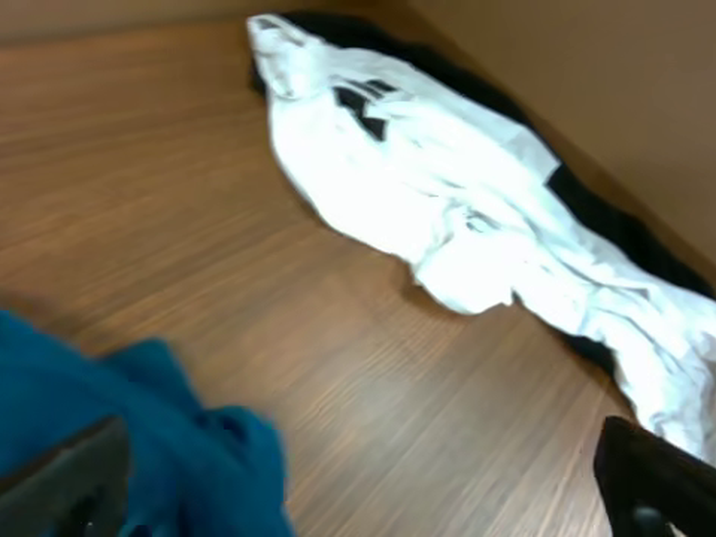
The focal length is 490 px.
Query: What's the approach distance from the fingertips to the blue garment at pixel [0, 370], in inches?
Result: The blue garment at pixel [0, 370] is 2.9 in ahead.
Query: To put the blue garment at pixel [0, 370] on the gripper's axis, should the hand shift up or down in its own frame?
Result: To aim directly at the blue garment at pixel [0, 370], the end effector must shift, in its own frame, down.
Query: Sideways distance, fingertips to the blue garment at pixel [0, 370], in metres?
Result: About 0.136 m left.
